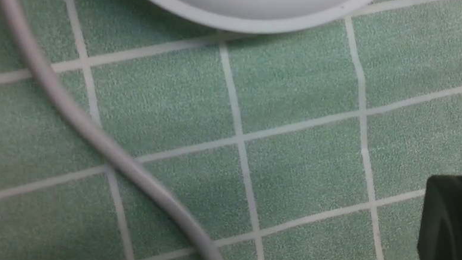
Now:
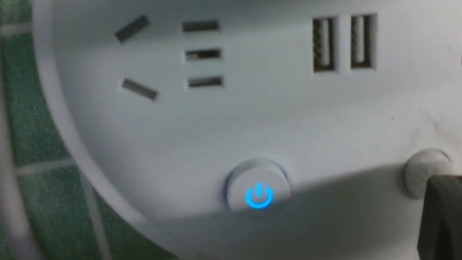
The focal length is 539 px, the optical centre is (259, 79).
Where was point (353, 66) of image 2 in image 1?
out of view
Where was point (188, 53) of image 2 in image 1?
out of view
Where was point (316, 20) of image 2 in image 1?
out of view
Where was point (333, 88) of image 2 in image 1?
out of view
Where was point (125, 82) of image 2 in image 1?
out of view
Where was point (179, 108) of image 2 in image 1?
out of view
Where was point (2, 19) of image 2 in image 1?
out of view
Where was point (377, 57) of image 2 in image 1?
out of view
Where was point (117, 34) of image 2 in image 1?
out of view
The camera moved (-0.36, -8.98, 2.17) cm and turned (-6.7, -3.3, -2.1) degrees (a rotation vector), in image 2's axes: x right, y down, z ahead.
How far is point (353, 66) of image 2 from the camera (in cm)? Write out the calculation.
In image 1: out of view, so can't triangulate
Depth by eye ≈ 12.4 cm
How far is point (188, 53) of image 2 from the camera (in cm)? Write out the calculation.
In image 1: out of view, so can't triangulate
Depth by eye ≈ 11.7 cm
